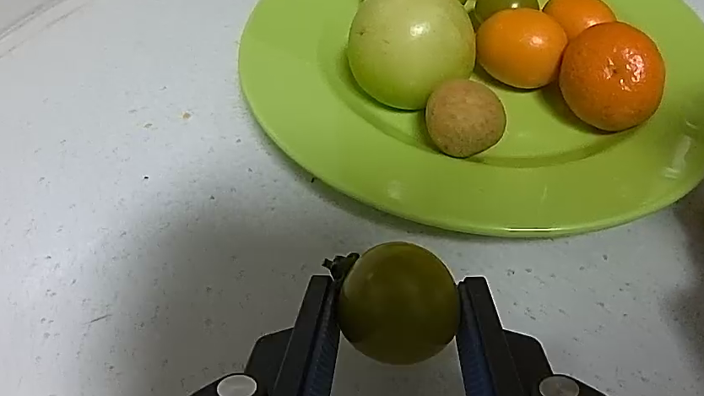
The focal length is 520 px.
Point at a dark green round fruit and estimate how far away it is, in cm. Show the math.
Location: (400, 296)
Endpoints: (398, 241), (398, 364)
Apparent size = 364 − 241 = 123 px
Real size ≈ 2.6 cm
Depth = focal length × real size / apparent size = 520 × 2.6 / 123 = 11.0 cm
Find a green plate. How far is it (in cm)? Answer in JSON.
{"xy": [555, 175], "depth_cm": 16.7}
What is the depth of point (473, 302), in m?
0.103
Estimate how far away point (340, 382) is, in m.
0.135
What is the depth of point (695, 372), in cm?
13.0
